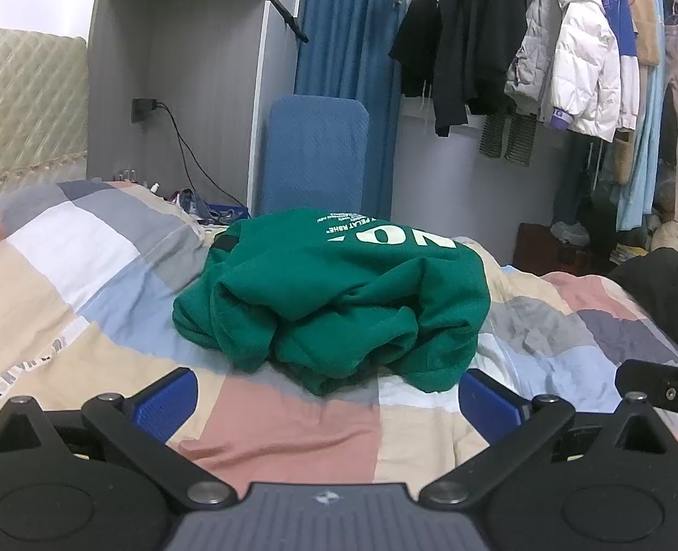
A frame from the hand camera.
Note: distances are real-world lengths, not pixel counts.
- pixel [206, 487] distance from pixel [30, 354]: 0.50 m
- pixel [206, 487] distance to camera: 0.06 m
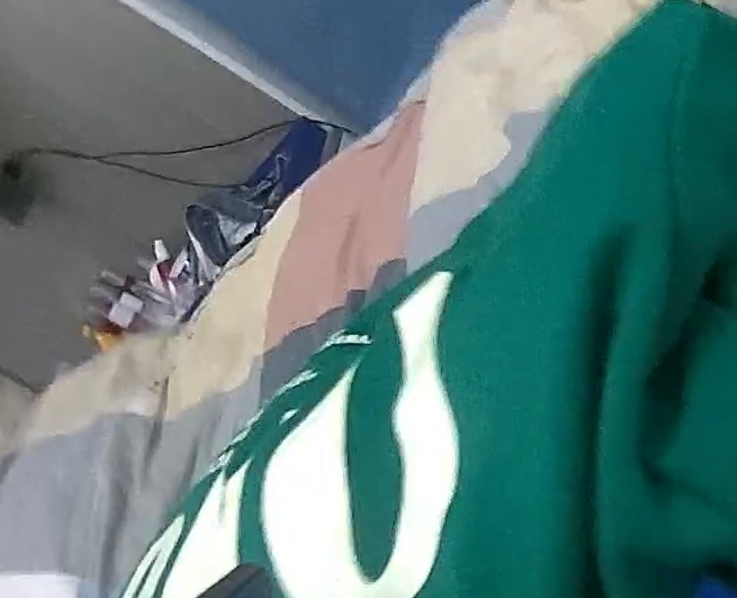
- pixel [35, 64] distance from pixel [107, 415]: 0.86 m
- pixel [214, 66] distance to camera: 1.35 m
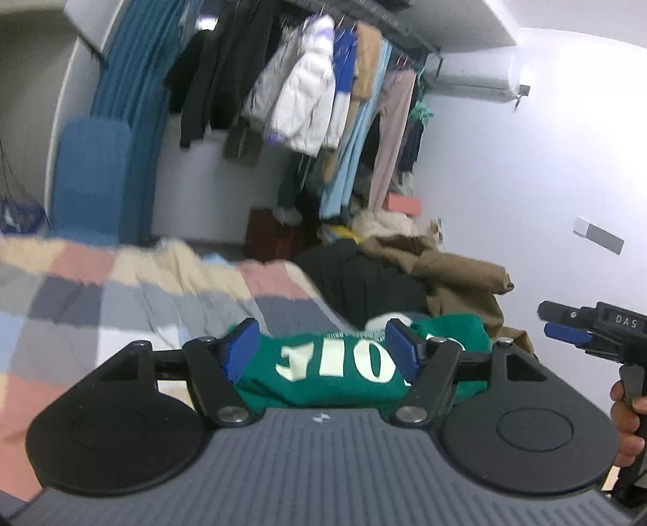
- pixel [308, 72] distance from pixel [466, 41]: 1.68 m
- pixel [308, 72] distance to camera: 1.29 m
